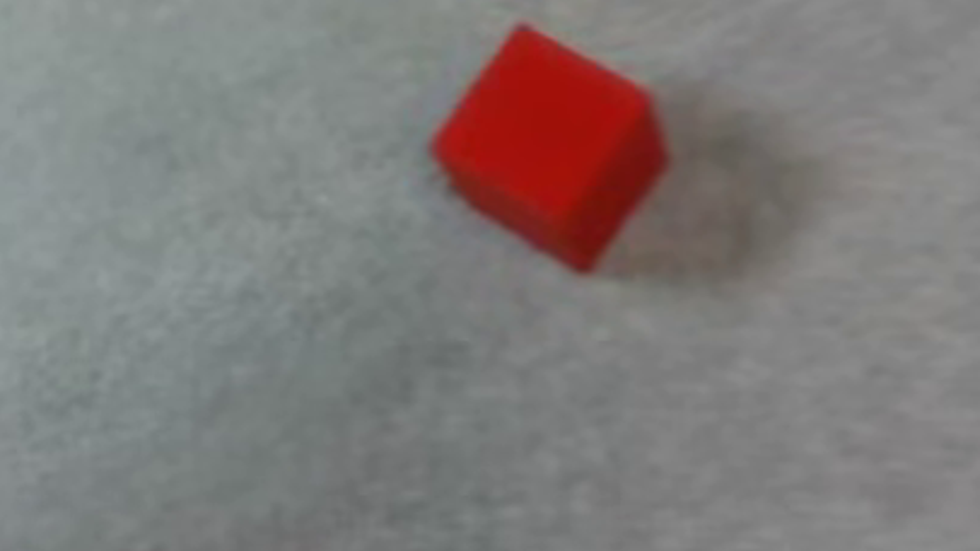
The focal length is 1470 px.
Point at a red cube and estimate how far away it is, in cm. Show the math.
Pixel: (549, 146)
Opposite edges: (473, 87), (635, 201)
Size in the image = sqrt((635 - 473)^2 + (201 - 87)^2) = 198 px
Actual size ≈ 4.9 cm
Depth = focal length * actual size / size in the image = 1470 * 4.9 / 198 = 36.4 cm
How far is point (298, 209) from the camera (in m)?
0.401
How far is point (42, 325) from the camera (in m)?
0.418
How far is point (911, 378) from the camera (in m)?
0.334
